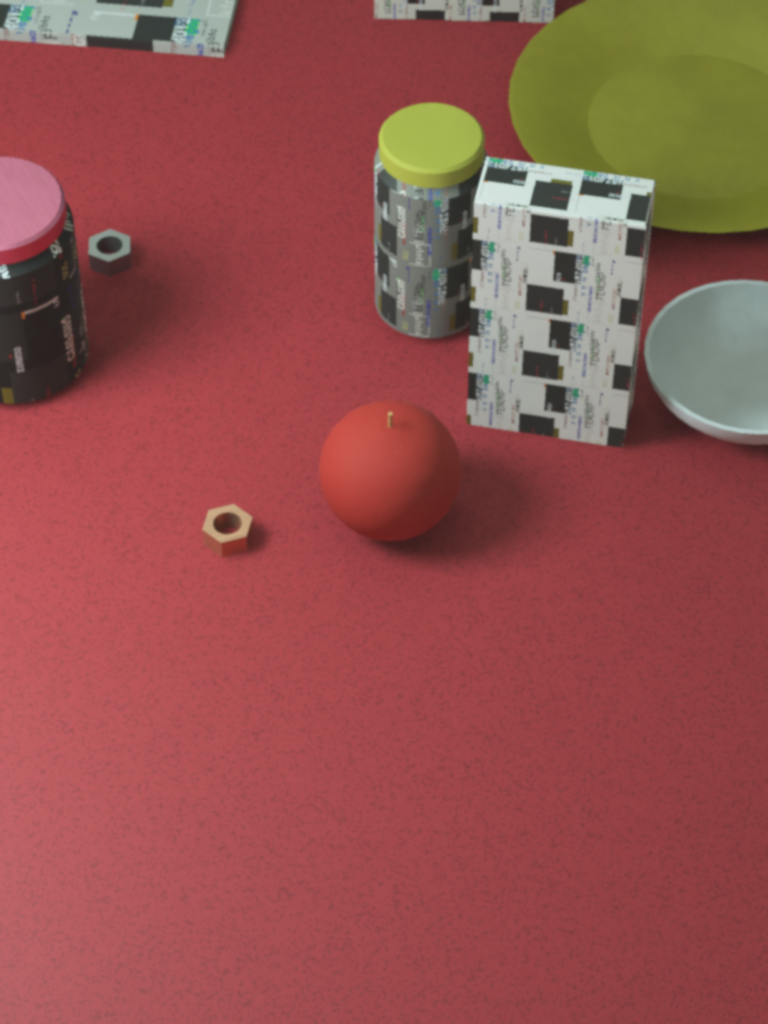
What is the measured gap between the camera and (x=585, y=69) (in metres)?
1.77

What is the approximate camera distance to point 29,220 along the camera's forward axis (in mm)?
1494

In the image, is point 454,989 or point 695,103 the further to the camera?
point 695,103

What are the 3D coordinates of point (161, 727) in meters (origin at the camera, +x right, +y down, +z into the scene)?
(-0.120, 0.116, 1.421)

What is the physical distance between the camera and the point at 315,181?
1707 mm

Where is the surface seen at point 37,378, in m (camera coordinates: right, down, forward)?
(-0.205, -0.079, 1.559)

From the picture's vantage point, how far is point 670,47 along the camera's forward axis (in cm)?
178.6

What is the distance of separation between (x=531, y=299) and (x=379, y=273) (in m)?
0.14

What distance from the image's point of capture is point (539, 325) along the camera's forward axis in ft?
4.89

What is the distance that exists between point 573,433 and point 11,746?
1.255 ft

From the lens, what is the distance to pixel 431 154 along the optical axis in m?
1.51

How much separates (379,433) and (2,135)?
16.66 inches

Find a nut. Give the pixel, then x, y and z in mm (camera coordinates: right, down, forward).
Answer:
(227, 520), at (-90, 5, 1509)

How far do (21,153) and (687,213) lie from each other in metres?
0.44

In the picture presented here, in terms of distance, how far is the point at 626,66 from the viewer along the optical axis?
1775 millimetres

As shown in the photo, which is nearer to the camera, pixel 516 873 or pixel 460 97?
pixel 516 873

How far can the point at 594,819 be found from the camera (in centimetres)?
138.3

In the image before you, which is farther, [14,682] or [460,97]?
[460,97]
